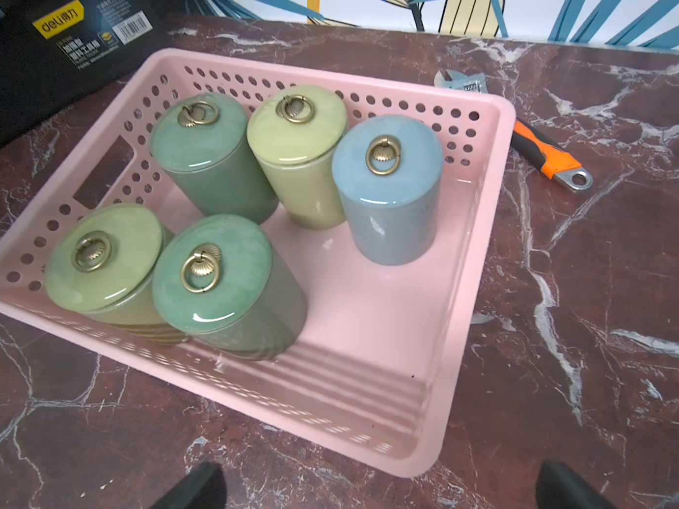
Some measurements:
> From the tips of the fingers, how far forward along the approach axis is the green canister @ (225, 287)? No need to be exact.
118 millimetres
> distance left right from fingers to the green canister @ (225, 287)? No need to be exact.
left 95 millimetres
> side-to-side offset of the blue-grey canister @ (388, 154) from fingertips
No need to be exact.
right 5 millimetres
